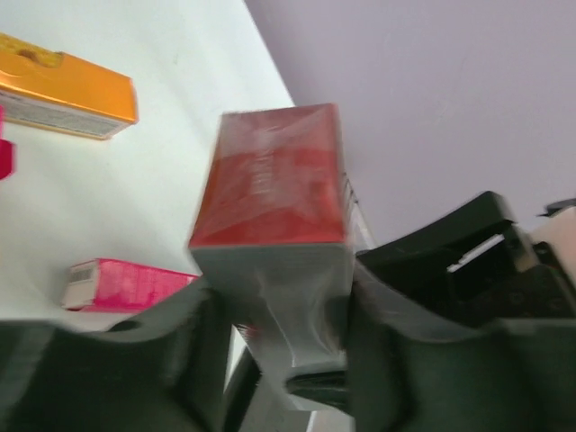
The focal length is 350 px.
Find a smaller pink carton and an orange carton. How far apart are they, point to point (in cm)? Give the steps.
Smaller pink carton: at (103, 285), depth ~ 24.2 cm
Orange carton: at (52, 90), depth ~ 23.0 cm
Gap across the image ~ 13.4 cm
Depth gap = 24.2 - 23.0 = 1.2 cm
Total distance = sqrt(gap across the image**2 + depth gap**2) = sqrt(13.4**2 + 1.2**2) = 13.5 cm
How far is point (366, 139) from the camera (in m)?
0.743
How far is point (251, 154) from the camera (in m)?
0.100
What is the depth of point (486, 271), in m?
0.199
